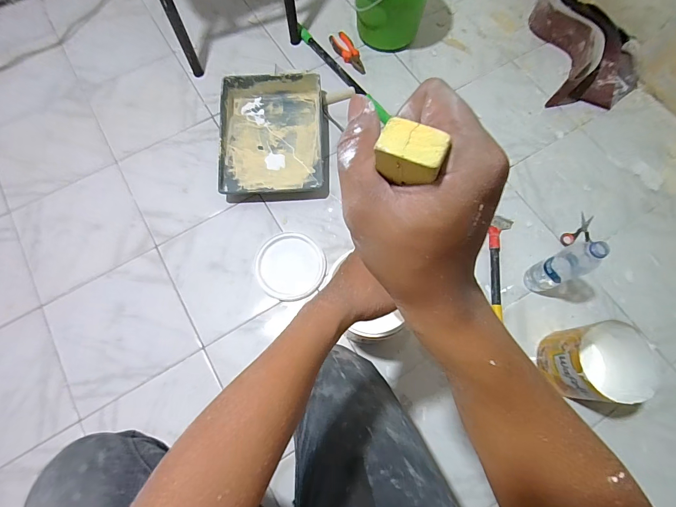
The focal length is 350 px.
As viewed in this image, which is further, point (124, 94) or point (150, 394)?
point (124, 94)

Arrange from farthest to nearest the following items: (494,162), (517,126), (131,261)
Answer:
(517,126), (131,261), (494,162)

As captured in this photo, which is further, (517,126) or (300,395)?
(517,126)

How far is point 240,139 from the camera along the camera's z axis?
3.360 ft

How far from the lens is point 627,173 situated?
39.83 inches

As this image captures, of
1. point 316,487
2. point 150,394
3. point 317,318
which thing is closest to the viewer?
point 317,318

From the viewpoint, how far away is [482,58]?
3.788 feet

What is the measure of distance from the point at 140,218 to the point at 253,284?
375mm

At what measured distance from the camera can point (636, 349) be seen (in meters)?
0.724

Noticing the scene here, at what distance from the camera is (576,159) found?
1019 millimetres

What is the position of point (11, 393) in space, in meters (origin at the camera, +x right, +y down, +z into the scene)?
(-0.757, 0.324, 0.818)

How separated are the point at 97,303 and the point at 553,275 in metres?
1.086

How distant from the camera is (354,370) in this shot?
0.645 meters

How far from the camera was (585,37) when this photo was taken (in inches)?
43.18

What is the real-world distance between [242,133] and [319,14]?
1.991 feet

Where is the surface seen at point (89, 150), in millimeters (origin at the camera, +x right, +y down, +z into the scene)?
(-774, -321, 1097)

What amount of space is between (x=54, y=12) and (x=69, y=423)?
1416 mm

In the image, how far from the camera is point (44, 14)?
1.284 m

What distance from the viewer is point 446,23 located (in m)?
1.233

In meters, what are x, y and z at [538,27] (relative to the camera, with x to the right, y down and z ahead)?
(0.684, -0.772, 1.206)

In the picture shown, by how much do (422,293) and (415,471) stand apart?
1.429 feet

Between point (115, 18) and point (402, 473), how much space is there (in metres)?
1.661

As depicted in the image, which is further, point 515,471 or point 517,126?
point 517,126
